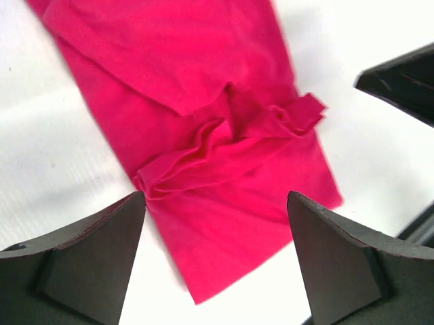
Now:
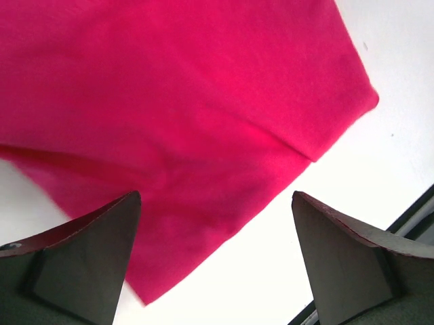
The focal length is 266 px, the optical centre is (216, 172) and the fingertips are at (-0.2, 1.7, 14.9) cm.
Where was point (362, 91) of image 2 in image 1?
[334, 194]
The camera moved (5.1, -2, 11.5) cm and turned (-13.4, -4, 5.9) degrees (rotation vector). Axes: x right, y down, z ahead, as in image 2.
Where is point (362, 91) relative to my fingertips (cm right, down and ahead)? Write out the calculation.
Match in image 1: (334, 194)
Lens distortion: too large to triangulate
Estimated depth ≈ 18.7 cm
Right of the camera ≈ 10.5 cm
Down from the camera ≈ -5.9 cm
Offset = (right, down, depth) - fingertips = (10.5, -5.9, 18.7) - (-0.2, 1.7, 14.9) = (10.7, -7.6, 3.8) cm
Between the fingers? no
